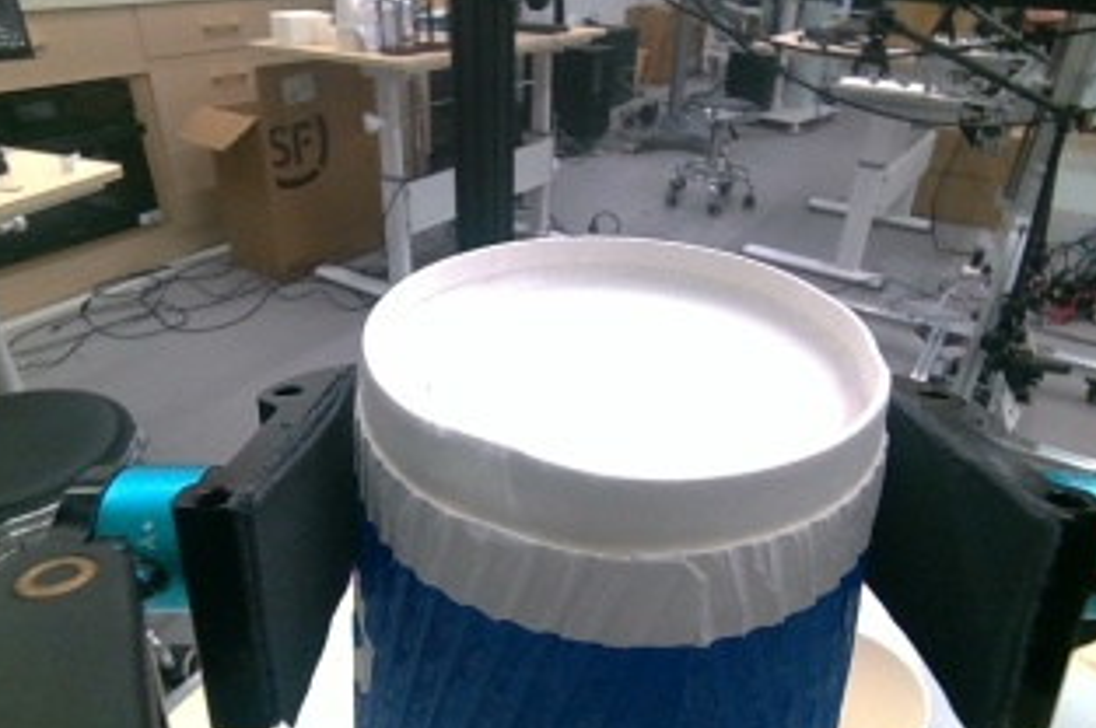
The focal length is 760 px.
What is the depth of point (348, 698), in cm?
45.8
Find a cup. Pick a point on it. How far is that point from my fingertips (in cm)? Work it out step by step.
Where the fingertips would meet: at (597, 459), depth: about 11.4 cm
Cup: at (621, 390), depth: about 8.4 cm
Forward = object depth - fingertip depth = 8.4 - 11.4 = -3.0 cm
Right of the fingertips: about 0.0 cm
Down from the fingertips: about -1.0 cm
Distance = sqrt(forward^2 + right^2 + down^2) = sqrt((-3.0)^2 + 0.0^2 + (-1.0)^2) = 3.2 cm
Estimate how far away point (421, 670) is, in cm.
8.1
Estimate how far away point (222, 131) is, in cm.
226.0
